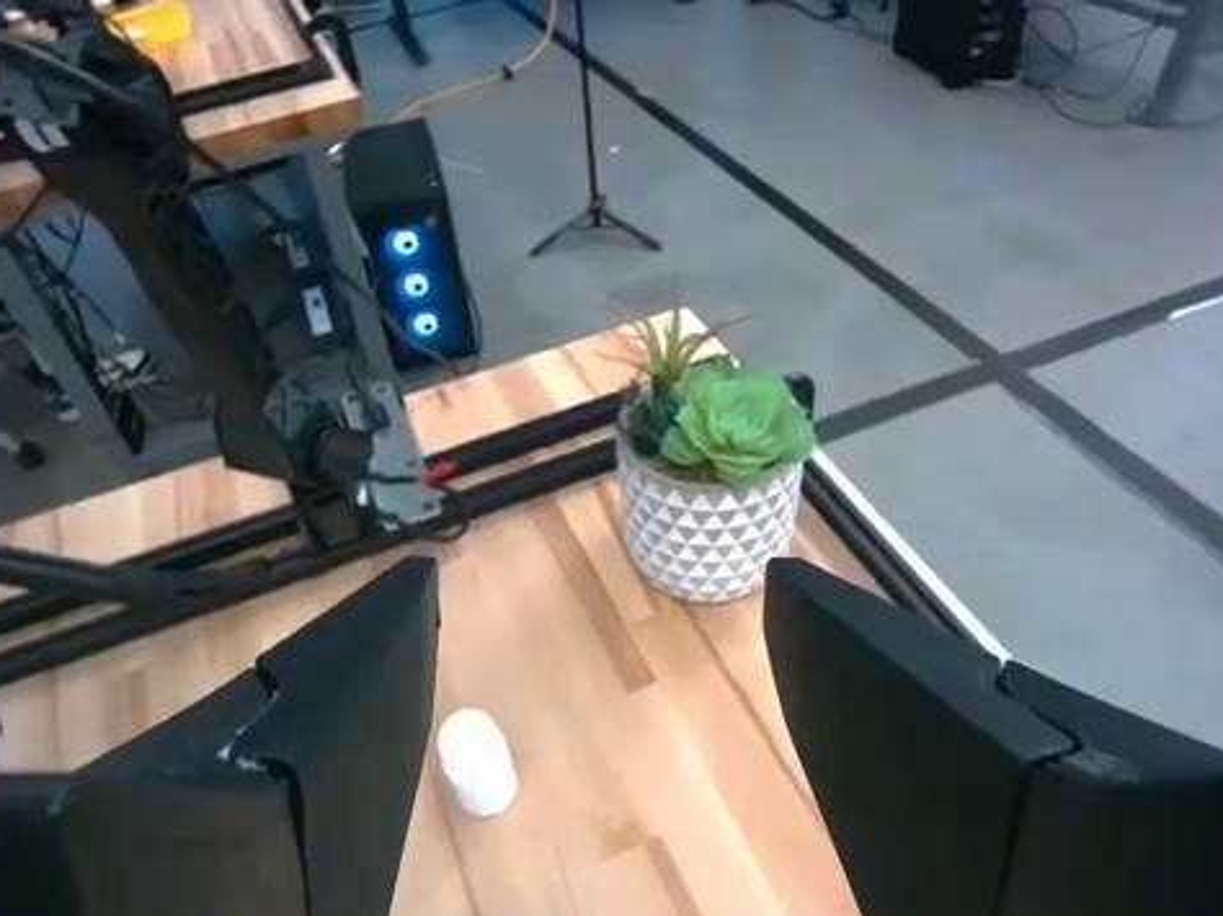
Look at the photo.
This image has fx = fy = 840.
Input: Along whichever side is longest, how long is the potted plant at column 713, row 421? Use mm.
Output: The actual length of the potted plant at column 713, row 421 is close to 181 mm.
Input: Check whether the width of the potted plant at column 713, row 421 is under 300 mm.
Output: yep
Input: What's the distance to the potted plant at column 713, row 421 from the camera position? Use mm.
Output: The range from the camera to the potted plant at column 713, row 421 is 550 mm.
